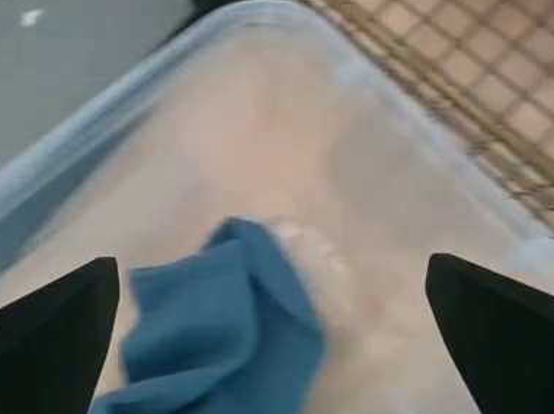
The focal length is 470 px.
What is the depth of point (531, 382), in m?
0.075
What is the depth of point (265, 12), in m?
0.179
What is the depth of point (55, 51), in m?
1.306
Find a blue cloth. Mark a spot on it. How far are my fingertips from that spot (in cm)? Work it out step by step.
Where the fingertips would meet: at (269, 271), depth ≈ 11.0 cm
Blue cloth: at (223, 330), depth ≈ 26.5 cm
Forward = object depth - fingertip depth = 26.5 - 11.0 = 15.5 cm
Right of the fingertips ≈ -1.2 cm
Down from the fingertips ≈ 6.1 cm
Straight-line distance = √(forward² + right² + down²) = √(15.5² + (-1.2)² + 6.1²) = 16.7 cm
